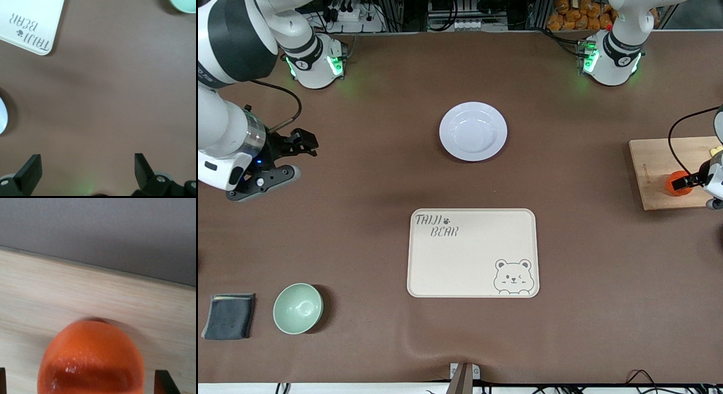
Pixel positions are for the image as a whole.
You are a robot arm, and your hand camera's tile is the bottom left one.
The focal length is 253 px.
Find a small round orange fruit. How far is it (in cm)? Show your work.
Position in the image: (91, 378)
Edge pixels: (38, 374), (144, 380)
Size in pixels = sqrt((144 - 38)^2 + (380 - 374)^2) = 106 px
Real size ≈ 7.0 cm
Distance from the camera = focal length * real size / size in pixels = 253 * 7.0 / 106 = 16.7 cm
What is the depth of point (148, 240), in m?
0.190
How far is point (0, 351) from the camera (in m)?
0.217
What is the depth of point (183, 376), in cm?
20.4
